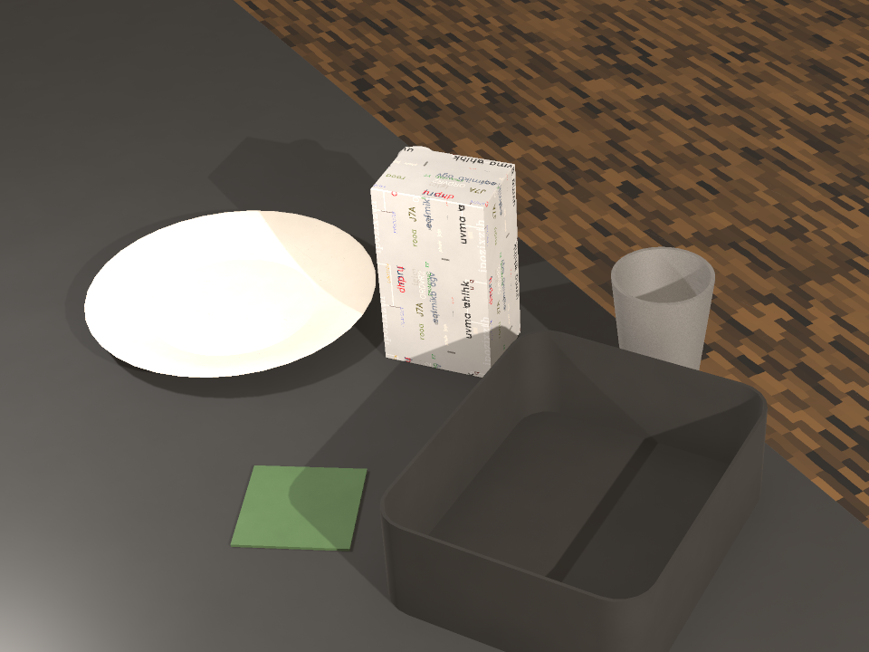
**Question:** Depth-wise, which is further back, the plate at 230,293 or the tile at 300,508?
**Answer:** plate

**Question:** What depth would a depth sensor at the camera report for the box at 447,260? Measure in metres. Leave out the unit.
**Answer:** 1.3

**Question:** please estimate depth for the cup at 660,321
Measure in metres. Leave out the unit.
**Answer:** 1.2

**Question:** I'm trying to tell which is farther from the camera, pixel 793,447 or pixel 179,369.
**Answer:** pixel 793,447

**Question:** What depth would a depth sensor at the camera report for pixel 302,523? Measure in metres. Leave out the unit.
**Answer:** 1.2

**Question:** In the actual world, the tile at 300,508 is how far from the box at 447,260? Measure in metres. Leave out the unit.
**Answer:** 0.2

